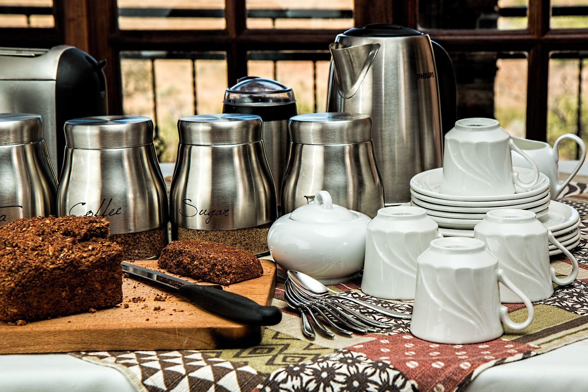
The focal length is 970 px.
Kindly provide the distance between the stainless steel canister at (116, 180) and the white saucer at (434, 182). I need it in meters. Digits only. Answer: 0.373
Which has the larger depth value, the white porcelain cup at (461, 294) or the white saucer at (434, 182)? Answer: white saucer
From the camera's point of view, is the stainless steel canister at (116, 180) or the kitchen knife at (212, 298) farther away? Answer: stainless steel canister
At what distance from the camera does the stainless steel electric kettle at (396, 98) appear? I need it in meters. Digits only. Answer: 1.196
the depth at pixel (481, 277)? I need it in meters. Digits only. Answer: 0.832
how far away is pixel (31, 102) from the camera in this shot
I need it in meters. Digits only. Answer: 1.263
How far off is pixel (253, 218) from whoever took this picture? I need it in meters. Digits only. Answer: 1.068
